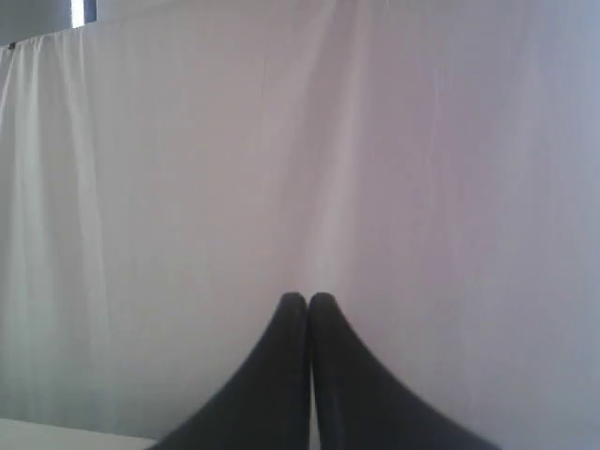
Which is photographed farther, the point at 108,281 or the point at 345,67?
the point at 108,281

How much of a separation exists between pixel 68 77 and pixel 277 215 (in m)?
0.633

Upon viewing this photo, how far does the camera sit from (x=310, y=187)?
88.9 cm

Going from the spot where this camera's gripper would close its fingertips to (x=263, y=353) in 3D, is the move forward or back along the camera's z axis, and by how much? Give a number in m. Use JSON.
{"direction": "back", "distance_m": 0.032}

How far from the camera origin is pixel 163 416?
105.6 centimetres

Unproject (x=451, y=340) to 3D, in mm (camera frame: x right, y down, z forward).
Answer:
(261, 232, 798)

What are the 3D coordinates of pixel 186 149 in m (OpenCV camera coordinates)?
(-0.245, -0.122, 1.001)

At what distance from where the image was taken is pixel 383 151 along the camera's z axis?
0.826m

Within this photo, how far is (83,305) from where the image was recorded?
114.6cm

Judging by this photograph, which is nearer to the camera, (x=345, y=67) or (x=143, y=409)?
(x=345, y=67)

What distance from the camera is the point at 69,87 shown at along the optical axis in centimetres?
111.6

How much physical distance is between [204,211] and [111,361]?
455mm

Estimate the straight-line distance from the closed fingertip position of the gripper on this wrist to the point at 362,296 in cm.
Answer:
75.6

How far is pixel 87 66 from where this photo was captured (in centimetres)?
109.0

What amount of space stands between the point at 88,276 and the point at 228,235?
415 mm

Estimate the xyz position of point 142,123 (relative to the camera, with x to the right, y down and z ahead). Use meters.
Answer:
(-0.353, -0.186, 1.043)

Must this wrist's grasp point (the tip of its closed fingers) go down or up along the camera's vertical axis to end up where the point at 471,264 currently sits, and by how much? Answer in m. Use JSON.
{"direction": "down", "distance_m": 0.065}

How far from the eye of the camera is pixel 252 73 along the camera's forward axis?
3.020 ft

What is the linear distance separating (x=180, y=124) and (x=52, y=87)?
39.2 cm

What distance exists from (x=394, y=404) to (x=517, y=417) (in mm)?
836

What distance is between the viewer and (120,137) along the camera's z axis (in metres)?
1.072

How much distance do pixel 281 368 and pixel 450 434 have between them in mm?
32

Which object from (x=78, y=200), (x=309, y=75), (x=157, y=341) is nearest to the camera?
(x=309, y=75)

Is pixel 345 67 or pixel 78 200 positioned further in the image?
pixel 78 200

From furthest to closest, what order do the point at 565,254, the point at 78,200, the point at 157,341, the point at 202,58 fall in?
the point at 78,200 → the point at 157,341 → the point at 202,58 → the point at 565,254

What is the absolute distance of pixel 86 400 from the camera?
114.6 cm

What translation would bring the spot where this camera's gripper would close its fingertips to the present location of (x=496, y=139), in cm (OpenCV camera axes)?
(31.8, -14.2, 63.4)
